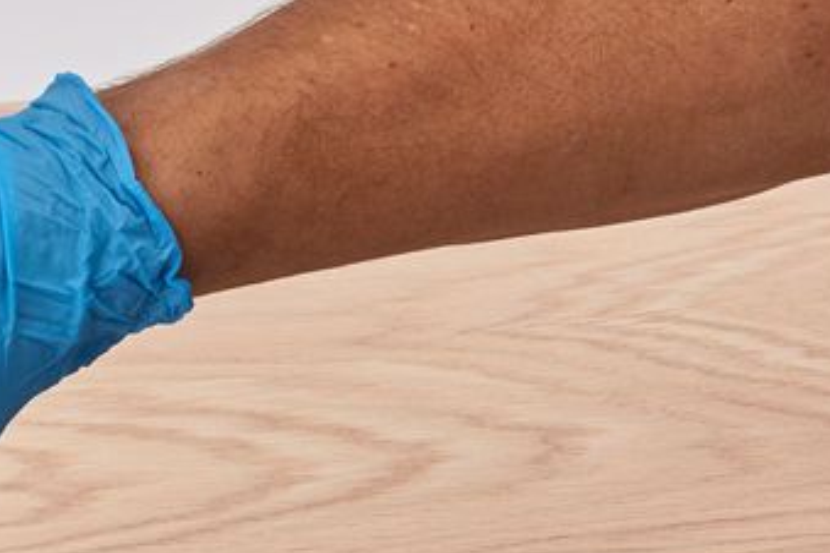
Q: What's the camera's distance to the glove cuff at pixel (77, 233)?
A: 1219 mm
